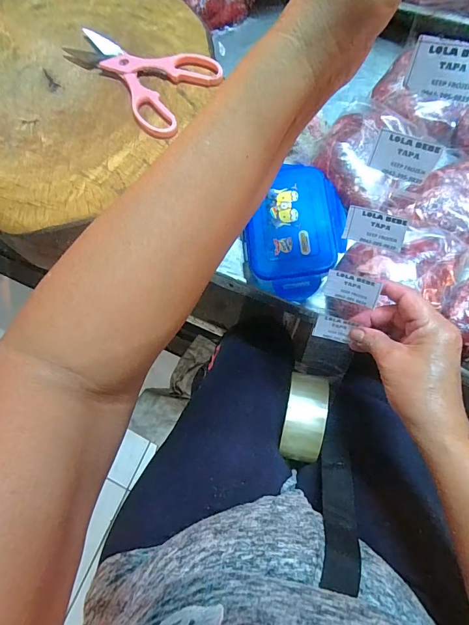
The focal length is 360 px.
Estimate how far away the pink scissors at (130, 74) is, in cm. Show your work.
Edges: (82, 33), (177, 122)
Real size parallel to the image plane ≈ 15.3 cm
Size in the image = √((177 − 82)² + (122 − 33)²) = 130 px
Depth = focal length × real size ÷ size in the image = 360 × 15.3 ÷ 130 = 42.4 cm
